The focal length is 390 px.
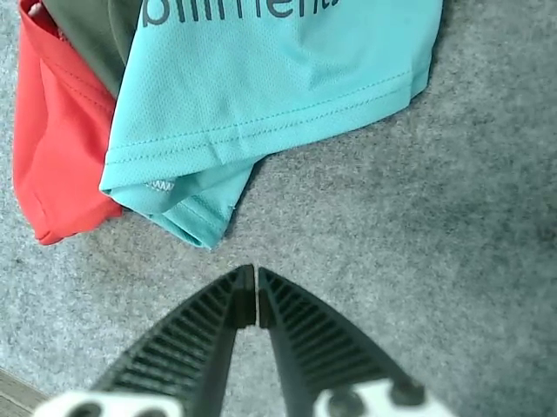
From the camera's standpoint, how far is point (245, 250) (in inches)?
8.93

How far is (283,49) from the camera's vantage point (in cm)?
16.9

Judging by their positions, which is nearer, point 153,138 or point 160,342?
point 160,342

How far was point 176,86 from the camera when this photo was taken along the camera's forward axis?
15.9 cm

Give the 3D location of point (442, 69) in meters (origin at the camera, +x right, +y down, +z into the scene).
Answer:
(0.084, -0.071, 0.200)

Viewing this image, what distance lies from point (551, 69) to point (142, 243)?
0.784 feet

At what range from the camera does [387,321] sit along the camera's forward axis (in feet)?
0.676

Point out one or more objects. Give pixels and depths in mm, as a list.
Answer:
- red shirt [61,148]: 200 mm
- teal shirt [278,78]: 174 mm

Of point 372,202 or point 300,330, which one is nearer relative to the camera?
point 300,330

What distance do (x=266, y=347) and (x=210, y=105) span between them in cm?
13.8

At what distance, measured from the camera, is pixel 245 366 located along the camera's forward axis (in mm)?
227

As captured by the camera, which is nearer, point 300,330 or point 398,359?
point 300,330

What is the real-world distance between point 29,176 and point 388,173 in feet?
0.630

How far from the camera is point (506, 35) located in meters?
0.192

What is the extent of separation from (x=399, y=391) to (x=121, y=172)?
5.33 inches

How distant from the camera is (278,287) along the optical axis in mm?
123

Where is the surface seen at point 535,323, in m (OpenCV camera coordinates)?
(0.125, 0.055, 0.189)

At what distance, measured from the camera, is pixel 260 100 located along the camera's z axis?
17.3cm
